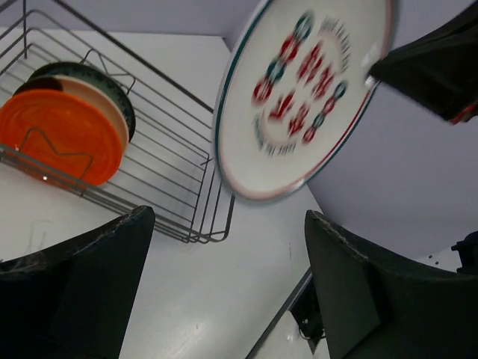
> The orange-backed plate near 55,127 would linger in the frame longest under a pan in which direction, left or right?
left
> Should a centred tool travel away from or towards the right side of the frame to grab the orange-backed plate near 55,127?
away from
